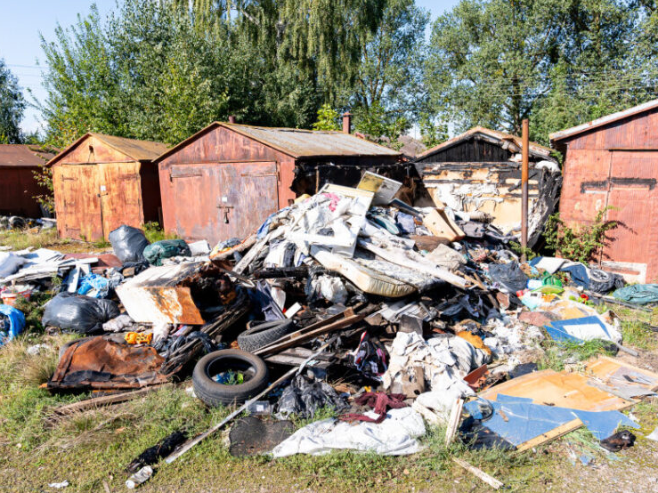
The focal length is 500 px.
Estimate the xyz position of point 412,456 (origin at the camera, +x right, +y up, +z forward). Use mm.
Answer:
(645, -1609, 3828)

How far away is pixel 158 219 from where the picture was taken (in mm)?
12642

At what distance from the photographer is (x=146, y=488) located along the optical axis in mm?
3574

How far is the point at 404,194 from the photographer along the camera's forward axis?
1175cm

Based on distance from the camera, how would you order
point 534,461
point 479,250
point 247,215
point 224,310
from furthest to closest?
1. point 247,215
2. point 479,250
3. point 224,310
4. point 534,461

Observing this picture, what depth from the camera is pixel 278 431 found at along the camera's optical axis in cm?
418

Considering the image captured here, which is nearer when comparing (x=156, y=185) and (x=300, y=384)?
(x=300, y=384)

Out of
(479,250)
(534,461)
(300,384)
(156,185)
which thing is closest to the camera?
(534,461)

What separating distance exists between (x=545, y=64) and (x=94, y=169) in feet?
69.1

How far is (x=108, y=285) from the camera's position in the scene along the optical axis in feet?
24.5

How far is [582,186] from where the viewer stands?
8581 mm

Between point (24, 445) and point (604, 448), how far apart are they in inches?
181

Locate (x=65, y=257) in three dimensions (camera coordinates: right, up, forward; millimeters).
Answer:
(-4552, -193, 8847)

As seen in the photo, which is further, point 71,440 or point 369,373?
point 369,373

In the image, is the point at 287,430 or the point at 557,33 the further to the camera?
the point at 557,33

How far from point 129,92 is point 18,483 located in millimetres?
17968

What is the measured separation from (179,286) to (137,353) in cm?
83

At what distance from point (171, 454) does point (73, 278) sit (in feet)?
15.8

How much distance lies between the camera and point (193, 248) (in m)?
10.5

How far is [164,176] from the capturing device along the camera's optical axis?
11796 millimetres

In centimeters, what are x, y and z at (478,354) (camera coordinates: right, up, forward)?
(162, -117, 538)

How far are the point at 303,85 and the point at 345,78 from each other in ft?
6.92

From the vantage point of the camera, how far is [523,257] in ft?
28.7
